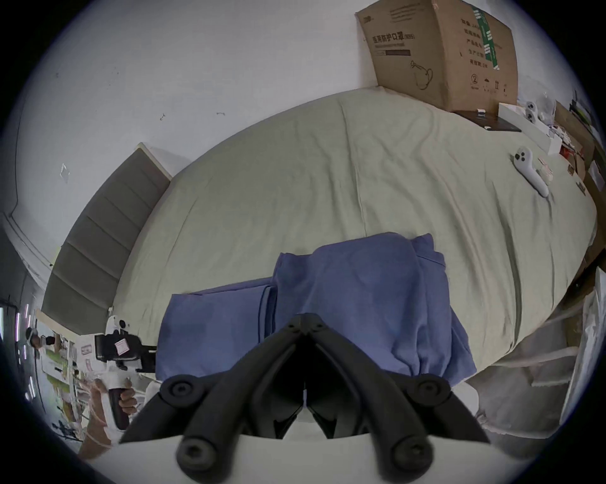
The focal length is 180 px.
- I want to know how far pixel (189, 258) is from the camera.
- about 35.0 centimetres
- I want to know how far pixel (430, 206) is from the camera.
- about 21.5 centimetres
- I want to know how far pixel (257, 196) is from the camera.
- about 37.5 centimetres
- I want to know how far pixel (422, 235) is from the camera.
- about 19.0 centimetres
